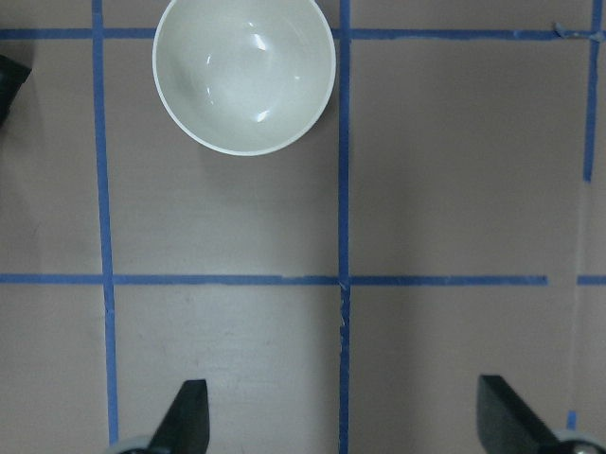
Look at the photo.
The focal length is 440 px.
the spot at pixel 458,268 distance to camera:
17.5 in
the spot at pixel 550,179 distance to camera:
17.2 in
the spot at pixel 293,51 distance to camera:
16.2 in
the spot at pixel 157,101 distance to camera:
16.9 in
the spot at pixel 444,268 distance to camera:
17.5 in
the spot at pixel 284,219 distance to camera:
17.3 in
